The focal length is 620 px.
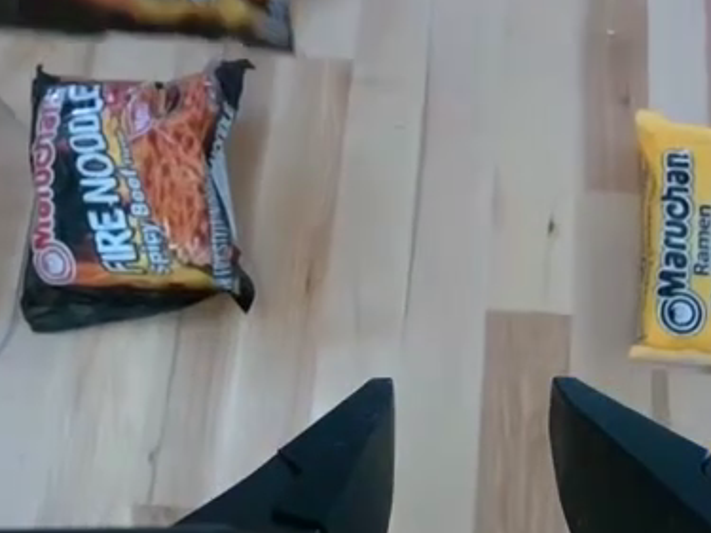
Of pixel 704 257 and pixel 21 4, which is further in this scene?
pixel 21 4

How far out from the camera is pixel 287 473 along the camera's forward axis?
0.070m

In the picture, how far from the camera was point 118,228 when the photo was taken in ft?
1.037

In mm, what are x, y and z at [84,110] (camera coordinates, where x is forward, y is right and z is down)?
(326, -135, -77)

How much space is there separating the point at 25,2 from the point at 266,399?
0.957 feet

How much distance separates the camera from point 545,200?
1.132 ft

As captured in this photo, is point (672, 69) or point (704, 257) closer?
point (704, 257)

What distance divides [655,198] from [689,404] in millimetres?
111

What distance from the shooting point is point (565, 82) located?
366 mm

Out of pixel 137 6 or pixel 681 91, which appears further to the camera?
pixel 137 6

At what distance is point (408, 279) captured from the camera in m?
0.338

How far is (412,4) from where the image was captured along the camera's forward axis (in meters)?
0.388

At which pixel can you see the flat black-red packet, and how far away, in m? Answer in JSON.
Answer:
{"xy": [135, 202], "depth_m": 0.316}

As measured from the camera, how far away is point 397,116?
367 mm

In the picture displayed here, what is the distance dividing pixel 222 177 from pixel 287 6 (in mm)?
131

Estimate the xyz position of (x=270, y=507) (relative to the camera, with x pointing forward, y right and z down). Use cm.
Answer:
(6.2, -0.9, 2.5)

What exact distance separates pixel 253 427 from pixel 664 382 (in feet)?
0.719

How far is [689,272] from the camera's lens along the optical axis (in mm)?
297
